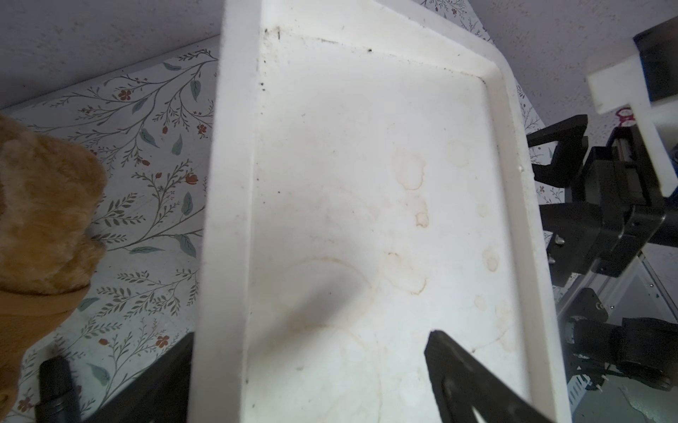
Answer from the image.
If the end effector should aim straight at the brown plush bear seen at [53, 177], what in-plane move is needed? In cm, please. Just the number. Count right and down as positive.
[-22.8, -2.1]
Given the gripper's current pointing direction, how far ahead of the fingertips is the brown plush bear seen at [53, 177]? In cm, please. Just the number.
12.7
